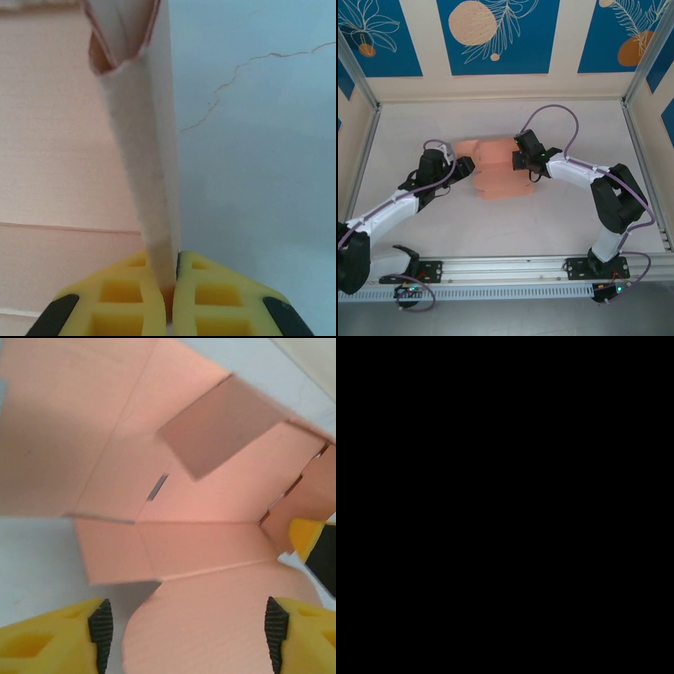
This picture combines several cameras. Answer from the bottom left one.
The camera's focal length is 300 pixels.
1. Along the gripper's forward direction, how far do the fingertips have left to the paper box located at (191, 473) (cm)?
5 centimeters.
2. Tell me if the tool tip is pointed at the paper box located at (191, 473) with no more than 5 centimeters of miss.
Yep.
